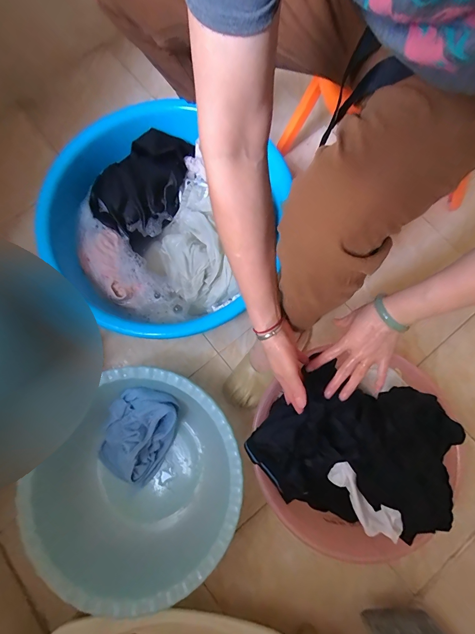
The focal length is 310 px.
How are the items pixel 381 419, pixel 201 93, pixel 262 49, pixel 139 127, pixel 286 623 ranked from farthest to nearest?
1. pixel 139 127
2. pixel 286 623
3. pixel 381 419
4. pixel 201 93
5. pixel 262 49

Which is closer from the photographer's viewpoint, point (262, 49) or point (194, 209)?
point (262, 49)

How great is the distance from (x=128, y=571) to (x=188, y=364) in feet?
1.224

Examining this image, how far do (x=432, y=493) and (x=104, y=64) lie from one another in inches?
50.54

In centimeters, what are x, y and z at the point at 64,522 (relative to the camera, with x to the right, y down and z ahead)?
(-30.6, 36.3, 55.2)

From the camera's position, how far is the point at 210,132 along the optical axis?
0.288 meters

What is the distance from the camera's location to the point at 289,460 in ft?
1.645

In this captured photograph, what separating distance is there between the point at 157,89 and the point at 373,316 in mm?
899

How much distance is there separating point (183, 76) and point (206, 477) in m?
0.763

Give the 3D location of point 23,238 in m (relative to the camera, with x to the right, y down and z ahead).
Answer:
(-0.585, -0.213, 0.853)

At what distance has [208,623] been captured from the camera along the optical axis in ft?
1.731

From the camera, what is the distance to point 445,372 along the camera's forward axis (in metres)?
0.689

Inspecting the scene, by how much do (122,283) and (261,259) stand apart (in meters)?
0.385

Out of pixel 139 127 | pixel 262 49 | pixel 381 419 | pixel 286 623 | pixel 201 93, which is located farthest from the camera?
pixel 139 127

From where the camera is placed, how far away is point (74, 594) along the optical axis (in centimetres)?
49.0

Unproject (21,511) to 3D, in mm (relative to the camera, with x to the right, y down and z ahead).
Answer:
(-369, 332, 533)

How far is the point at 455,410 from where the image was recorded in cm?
67.9

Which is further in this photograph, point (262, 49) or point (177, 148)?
point (177, 148)

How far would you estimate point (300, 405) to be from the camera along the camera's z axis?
448 millimetres

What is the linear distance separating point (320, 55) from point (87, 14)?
763 millimetres

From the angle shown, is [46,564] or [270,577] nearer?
[46,564]

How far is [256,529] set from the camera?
2.056 ft

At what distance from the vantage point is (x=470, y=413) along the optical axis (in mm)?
683
